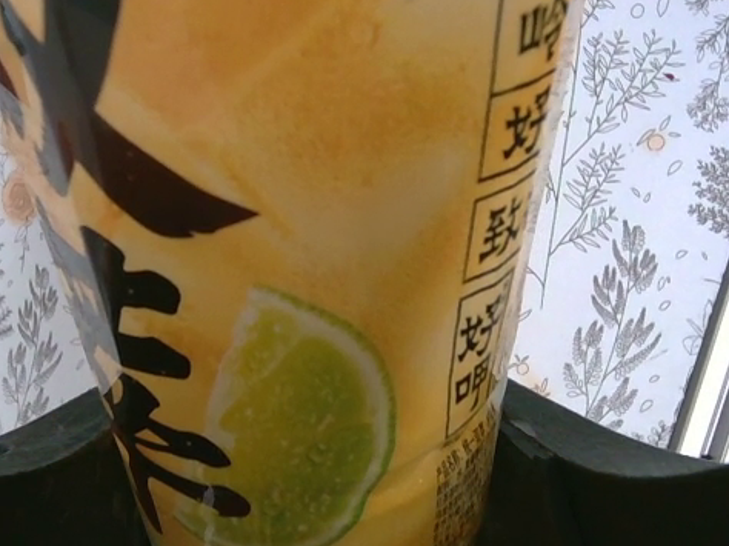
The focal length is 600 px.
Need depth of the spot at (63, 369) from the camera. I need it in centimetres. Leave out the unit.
34.3
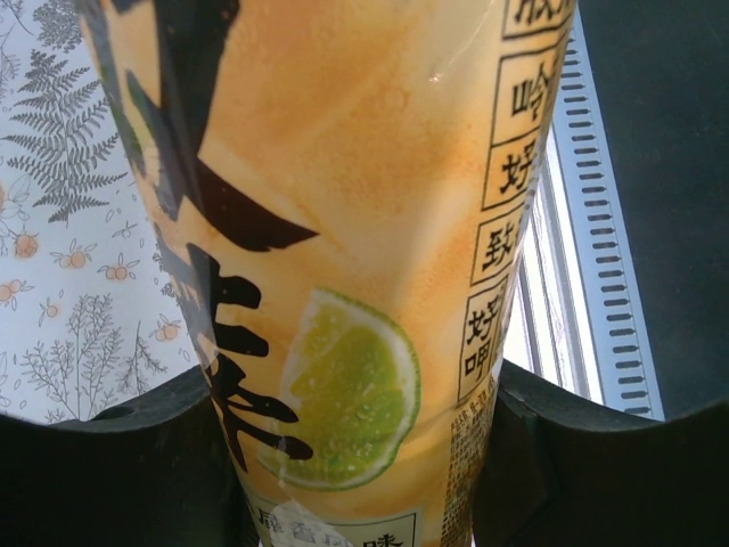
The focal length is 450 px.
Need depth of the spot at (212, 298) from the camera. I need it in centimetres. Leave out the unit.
6.3
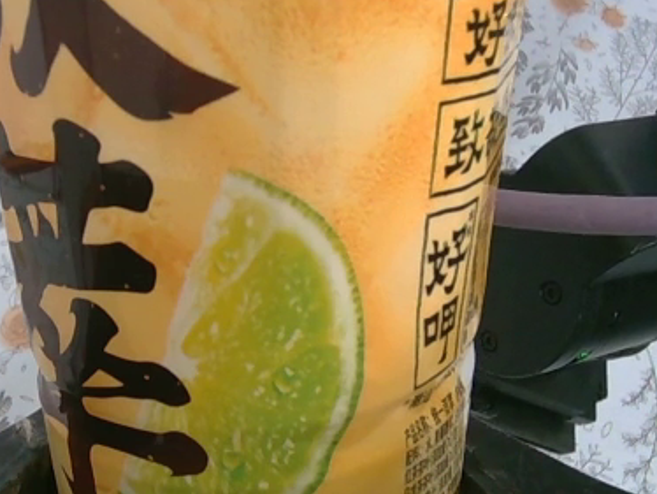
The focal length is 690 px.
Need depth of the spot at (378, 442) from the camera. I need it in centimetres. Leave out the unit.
8.4
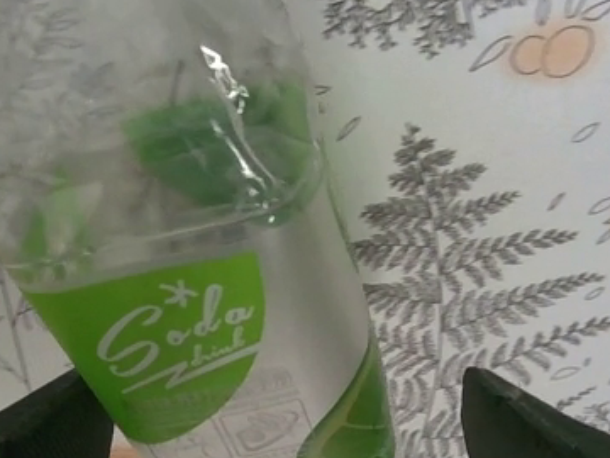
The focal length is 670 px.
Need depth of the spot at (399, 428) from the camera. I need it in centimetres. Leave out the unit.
21.5
